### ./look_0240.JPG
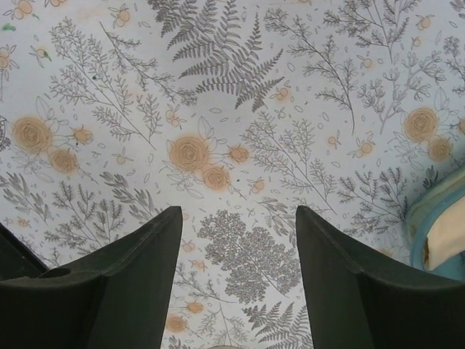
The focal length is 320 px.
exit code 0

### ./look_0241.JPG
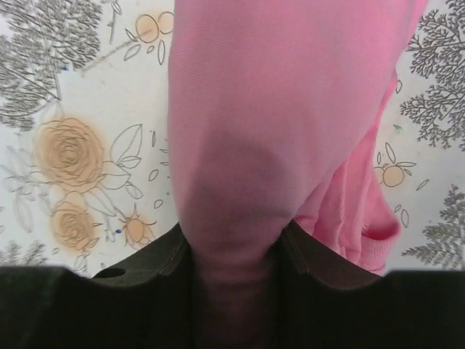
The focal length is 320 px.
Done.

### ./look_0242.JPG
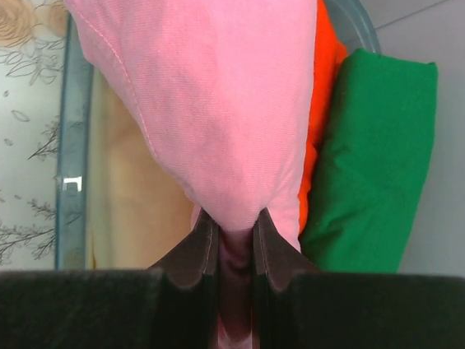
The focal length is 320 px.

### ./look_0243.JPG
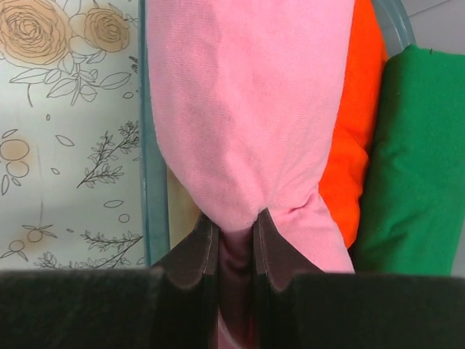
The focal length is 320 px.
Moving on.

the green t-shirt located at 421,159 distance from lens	21.8 cm
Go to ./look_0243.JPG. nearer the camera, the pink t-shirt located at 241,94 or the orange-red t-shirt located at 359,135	The pink t-shirt
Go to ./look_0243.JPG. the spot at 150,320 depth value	4.4 cm
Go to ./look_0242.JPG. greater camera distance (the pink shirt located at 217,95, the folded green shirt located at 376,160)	The folded green shirt
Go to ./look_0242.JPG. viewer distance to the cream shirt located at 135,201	17.8 cm
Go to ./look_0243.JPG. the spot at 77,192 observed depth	18.7 cm
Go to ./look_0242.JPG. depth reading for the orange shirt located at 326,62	22.7 cm
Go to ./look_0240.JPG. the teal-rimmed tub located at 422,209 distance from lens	34.6 cm
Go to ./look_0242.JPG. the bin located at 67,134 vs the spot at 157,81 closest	The spot at 157,81
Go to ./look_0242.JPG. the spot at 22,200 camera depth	20.6 cm
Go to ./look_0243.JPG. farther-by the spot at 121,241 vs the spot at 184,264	11.9 cm
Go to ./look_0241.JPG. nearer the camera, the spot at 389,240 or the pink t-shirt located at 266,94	The pink t-shirt located at 266,94
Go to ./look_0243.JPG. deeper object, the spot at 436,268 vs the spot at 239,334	The spot at 436,268
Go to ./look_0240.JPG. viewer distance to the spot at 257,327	45.0 cm
